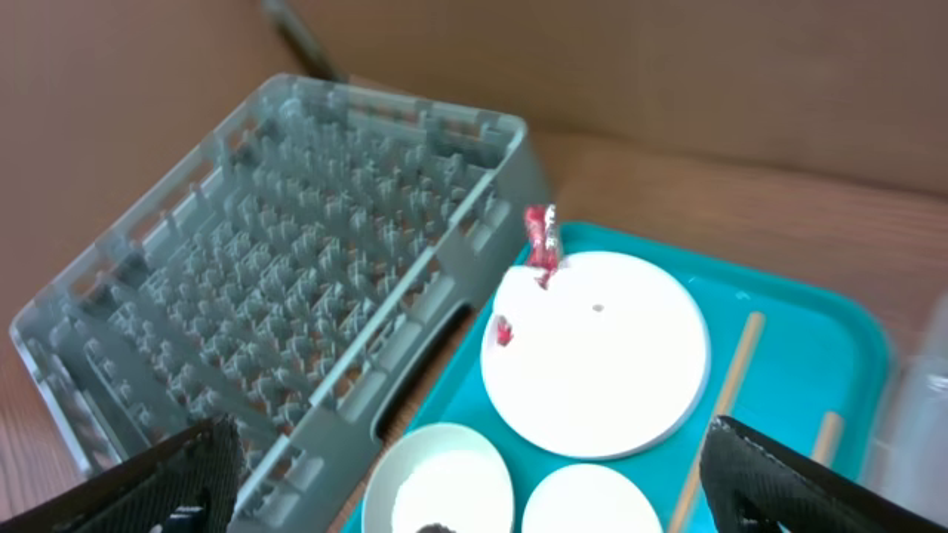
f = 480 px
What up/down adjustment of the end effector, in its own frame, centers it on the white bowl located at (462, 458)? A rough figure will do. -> 24 centimetres down in the tool frame.
